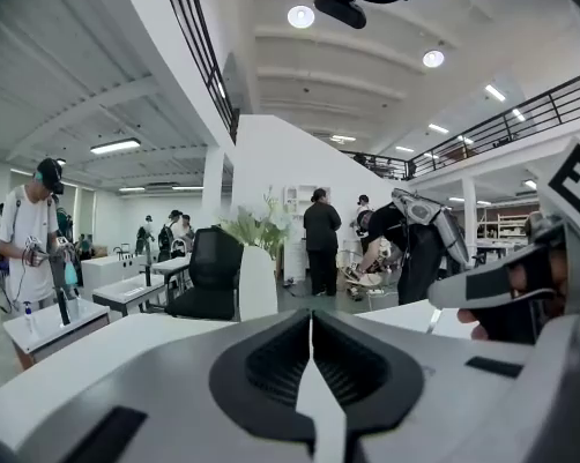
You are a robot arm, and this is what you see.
Depth reading at the spot at 336,84 in cm?
521

Of the two, the spot at 369,139 and the spot at 287,111, which one is farther back?
spot at 369,139

Check the photo: how much farther is the spot at 270,144 than the spot at 322,260 in cm?
114

Okay, the spot at 282,254 versus the spot at 428,143: which one's closer to the camera?
spot at 282,254

